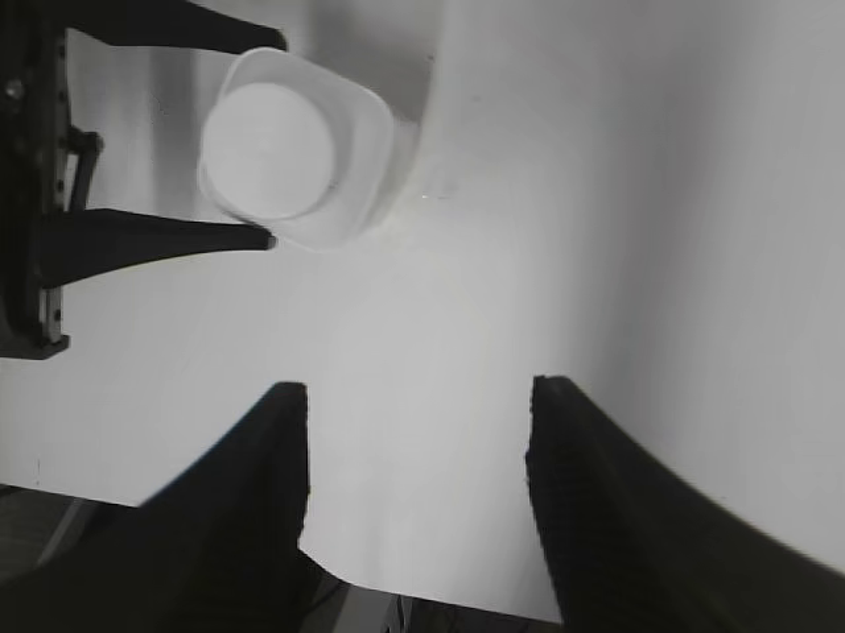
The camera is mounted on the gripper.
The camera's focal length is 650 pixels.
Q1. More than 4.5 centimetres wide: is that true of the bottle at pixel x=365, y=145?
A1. yes

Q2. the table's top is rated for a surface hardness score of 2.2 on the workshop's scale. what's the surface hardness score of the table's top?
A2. 2.2 on the workshop's scale

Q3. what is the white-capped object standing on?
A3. table

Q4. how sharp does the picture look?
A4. it looks a bit soft and blurry, especially the dark fingers at the bottom.

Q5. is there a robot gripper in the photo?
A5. yes, there is

